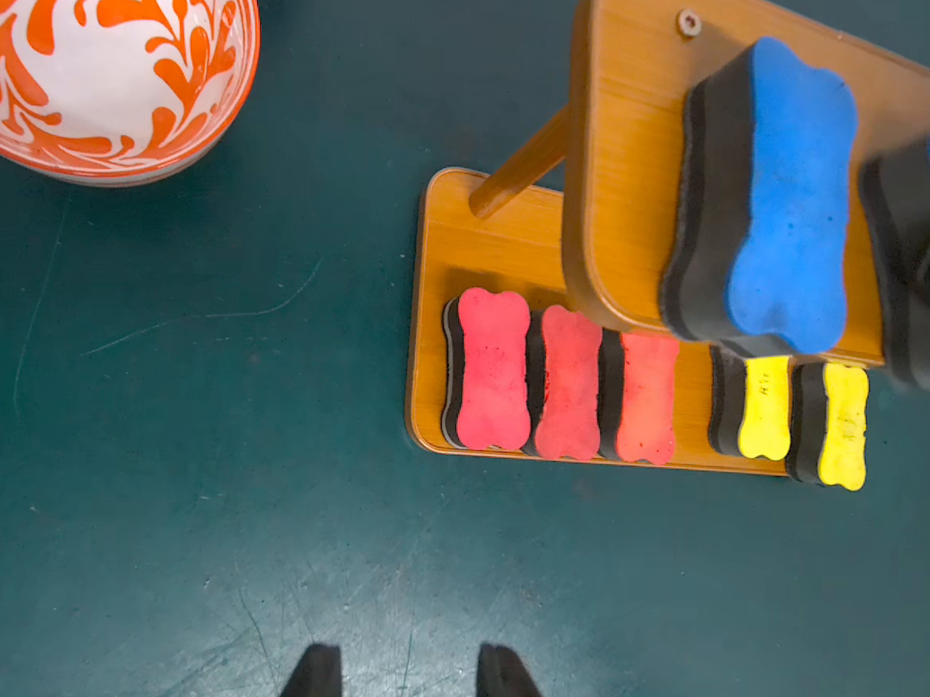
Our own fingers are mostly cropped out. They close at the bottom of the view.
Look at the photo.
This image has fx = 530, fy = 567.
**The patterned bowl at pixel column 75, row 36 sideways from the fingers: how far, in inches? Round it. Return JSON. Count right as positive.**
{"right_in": -5}

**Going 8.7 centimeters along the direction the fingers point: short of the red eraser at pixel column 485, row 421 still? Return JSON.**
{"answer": true}

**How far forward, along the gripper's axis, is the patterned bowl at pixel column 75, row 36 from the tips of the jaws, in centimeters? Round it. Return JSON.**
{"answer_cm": 18}

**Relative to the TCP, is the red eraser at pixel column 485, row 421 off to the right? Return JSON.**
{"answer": true}

